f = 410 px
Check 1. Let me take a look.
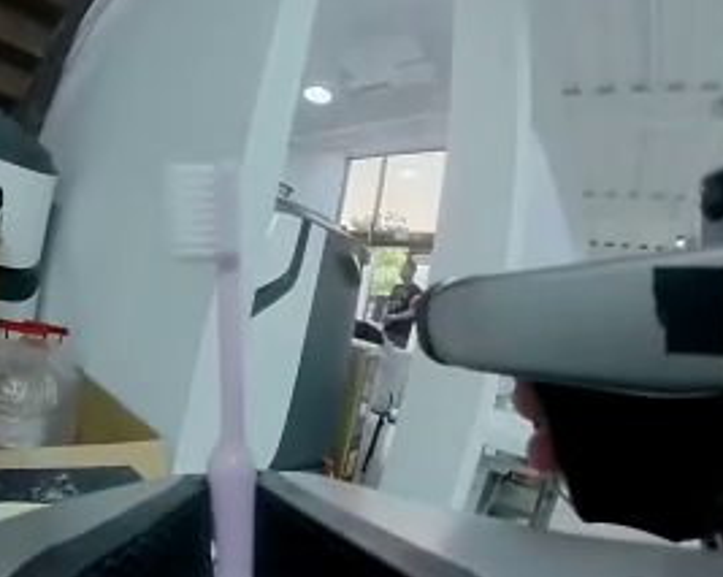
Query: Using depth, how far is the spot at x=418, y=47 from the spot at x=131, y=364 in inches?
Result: 103
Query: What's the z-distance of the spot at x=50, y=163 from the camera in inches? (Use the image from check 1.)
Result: 36
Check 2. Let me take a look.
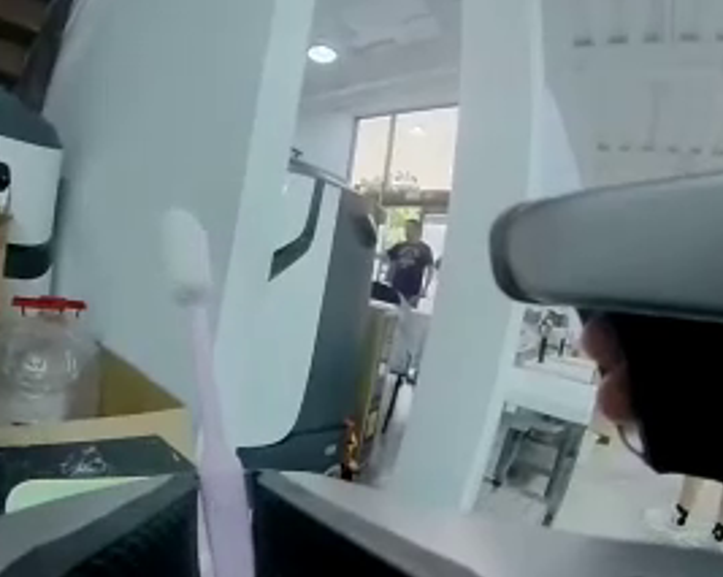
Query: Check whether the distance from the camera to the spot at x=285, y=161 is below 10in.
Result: no
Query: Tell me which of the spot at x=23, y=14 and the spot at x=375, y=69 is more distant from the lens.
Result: spot at x=375, y=69
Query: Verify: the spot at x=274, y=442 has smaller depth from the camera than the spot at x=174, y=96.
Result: no
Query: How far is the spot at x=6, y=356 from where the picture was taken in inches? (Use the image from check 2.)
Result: 23
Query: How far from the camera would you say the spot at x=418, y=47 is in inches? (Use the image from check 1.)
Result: 99
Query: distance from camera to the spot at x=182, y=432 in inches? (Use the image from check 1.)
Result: 23
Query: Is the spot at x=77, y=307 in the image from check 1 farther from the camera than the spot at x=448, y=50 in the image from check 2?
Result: no
